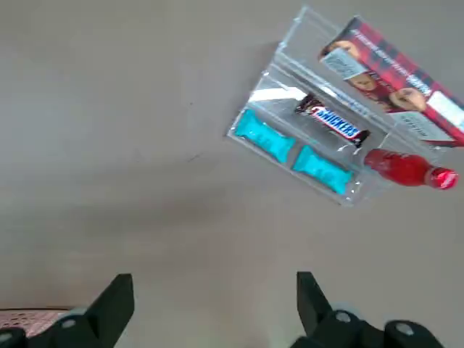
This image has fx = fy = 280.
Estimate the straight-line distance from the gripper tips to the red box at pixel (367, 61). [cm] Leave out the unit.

34.7

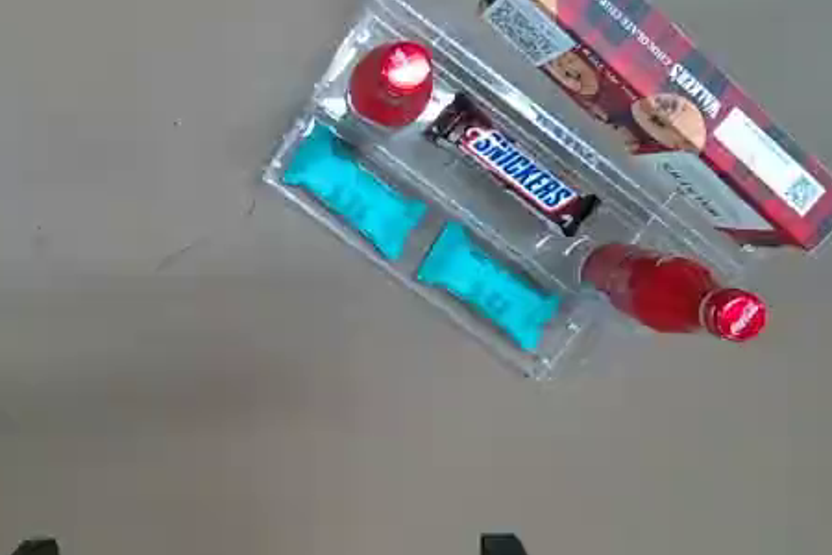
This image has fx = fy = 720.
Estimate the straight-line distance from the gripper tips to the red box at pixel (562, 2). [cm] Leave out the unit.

35.3

